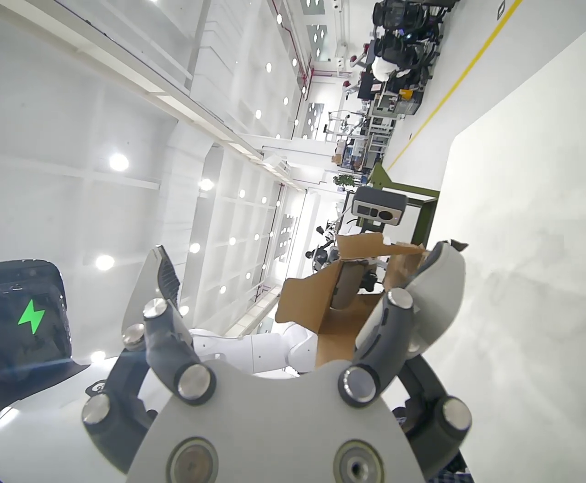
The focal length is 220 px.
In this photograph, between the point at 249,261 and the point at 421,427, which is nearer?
the point at 421,427

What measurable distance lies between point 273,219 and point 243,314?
3140mm

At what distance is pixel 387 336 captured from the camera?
0.224 ft

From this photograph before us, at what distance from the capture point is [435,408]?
6.3cm

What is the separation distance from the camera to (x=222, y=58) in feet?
14.508

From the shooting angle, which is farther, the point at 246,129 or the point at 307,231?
the point at 307,231

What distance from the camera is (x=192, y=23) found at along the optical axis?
3.850 m

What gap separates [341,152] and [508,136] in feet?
17.537

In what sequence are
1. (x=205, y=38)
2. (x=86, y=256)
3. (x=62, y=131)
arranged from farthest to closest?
(x=205, y=38), (x=86, y=256), (x=62, y=131)

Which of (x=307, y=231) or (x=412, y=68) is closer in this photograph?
(x=412, y=68)

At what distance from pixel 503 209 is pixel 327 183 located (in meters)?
6.528

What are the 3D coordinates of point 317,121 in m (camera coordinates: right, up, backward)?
(1.003, 3.528, -6.901)

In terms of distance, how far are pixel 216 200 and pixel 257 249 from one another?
7.863ft

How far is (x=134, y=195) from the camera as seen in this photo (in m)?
3.871

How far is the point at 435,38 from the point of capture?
8.701 feet

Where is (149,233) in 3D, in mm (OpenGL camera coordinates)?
(-2661, -18, -4232)

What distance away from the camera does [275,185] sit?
737.6 centimetres

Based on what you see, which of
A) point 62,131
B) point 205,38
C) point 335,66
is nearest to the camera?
point 62,131

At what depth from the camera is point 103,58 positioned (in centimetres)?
272.4

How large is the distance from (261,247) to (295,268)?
134.8 cm

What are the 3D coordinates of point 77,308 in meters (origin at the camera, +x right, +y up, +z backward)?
(-3.423, -1.257, -3.400)

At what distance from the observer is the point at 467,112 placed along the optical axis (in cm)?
166.7

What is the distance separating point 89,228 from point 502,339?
463.4 centimetres
